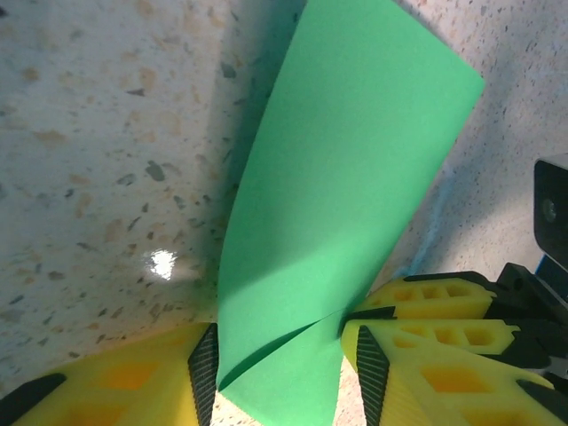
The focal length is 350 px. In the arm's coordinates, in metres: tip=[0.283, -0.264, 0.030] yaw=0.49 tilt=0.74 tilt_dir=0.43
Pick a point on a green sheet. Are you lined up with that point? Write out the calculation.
Green sheet: at (371, 102)
Where the gripper would land if it went straight down: (250, 304)
Offset right in the picture ≈ 0.046 m
Offset up in the picture ≈ 0.054 m
Picture right, in the arm's axes = (cos(yaw), sin(yaw)) = (cos(0.49), sin(0.49)) = (0.882, 0.471)
Picture up, in the arm's axes = (-sin(yaw), cos(yaw)) = (-0.471, 0.882)
Move = offset right × picture right + offset up × picture up = 0.046 × (0.882, 0.471) + 0.054 × (-0.471, 0.882) = (0.015, 0.069) m
Target = tip + move = (0.283, -0.264) + (0.015, 0.069) = (0.298, -0.195) m
Distance to move = √(0.015² + 0.069²) = 0.071 m
Lined up (within 0.02 m)? 0.071 ≥ 0.02, so no
